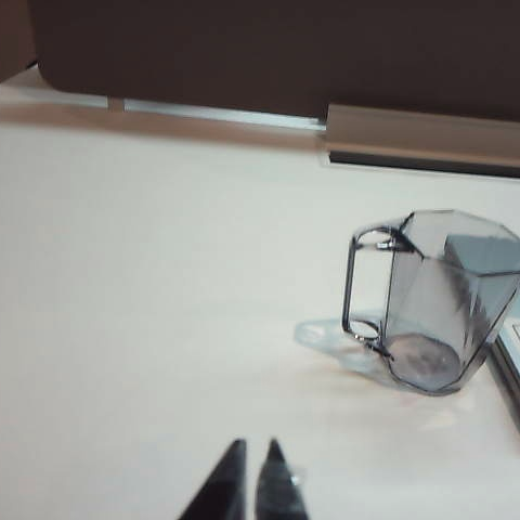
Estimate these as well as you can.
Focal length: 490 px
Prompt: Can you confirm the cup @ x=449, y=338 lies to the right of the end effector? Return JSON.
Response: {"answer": true}

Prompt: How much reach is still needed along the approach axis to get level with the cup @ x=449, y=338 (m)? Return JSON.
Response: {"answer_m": 0.171}

